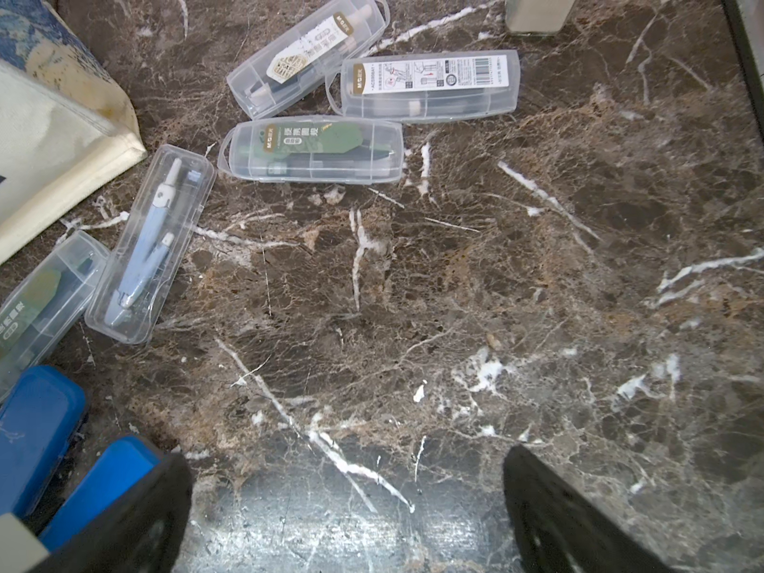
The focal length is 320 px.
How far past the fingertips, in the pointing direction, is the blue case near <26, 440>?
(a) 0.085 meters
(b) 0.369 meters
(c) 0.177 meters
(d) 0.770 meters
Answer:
a
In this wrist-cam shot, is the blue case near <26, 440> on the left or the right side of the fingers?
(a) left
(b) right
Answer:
a
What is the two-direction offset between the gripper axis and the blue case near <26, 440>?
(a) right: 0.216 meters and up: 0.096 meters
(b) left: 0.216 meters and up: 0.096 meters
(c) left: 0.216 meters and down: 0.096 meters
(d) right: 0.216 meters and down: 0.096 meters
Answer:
c
